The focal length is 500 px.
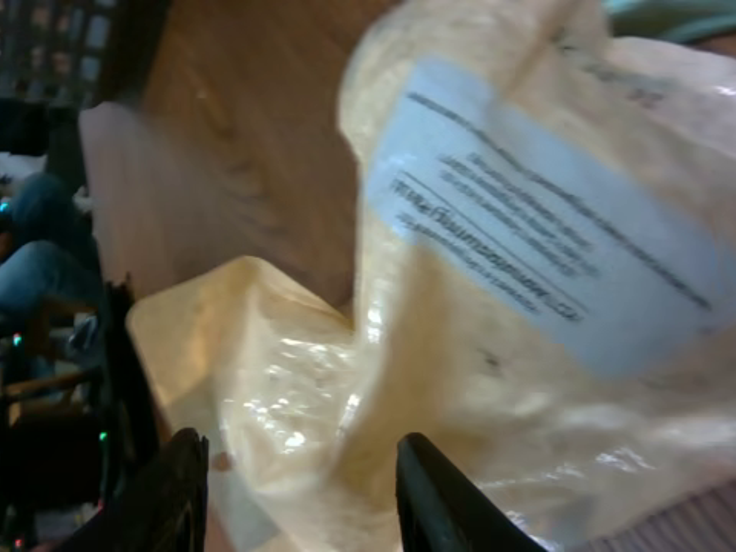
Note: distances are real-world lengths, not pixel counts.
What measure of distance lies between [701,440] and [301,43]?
23.9cm

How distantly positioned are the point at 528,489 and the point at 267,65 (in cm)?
25.3

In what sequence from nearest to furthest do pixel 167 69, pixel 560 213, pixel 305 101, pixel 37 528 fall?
pixel 560 213
pixel 305 101
pixel 37 528
pixel 167 69

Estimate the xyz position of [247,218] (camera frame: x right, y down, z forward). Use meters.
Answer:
(-0.070, -0.033, 0.283)

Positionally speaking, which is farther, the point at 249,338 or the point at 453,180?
the point at 249,338

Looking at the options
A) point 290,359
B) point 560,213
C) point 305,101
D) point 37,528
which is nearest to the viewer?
point 560,213

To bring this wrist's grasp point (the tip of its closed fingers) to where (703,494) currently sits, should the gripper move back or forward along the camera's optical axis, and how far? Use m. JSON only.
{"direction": "forward", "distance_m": 0.023}

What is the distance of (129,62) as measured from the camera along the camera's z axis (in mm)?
438

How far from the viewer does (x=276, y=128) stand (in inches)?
10.59

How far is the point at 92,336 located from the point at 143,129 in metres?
0.200

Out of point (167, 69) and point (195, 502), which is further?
point (167, 69)

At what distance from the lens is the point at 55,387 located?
343 millimetres

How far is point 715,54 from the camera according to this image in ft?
0.410

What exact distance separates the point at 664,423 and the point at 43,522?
1.163ft

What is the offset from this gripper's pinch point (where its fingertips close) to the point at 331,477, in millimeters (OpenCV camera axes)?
(1, 17, 31)

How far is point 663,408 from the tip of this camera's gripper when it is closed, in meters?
0.080

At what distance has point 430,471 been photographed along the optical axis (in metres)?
0.079

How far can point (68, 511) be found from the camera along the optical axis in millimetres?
309

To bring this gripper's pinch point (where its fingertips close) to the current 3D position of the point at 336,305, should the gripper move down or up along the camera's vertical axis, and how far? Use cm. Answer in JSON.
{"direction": "up", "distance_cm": 2.2}

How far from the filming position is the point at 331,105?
0.765 feet

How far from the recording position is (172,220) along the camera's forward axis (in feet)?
1.210

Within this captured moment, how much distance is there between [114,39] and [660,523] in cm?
48.5

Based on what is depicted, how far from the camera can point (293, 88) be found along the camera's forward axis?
26.0 cm

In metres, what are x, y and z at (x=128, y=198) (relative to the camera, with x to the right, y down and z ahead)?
(-0.234, -0.076, 0.462)

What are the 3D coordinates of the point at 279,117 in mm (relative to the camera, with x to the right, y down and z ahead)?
(-48, -87, 267)

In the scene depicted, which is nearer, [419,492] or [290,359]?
[419,492]

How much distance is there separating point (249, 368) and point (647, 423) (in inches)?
4.20
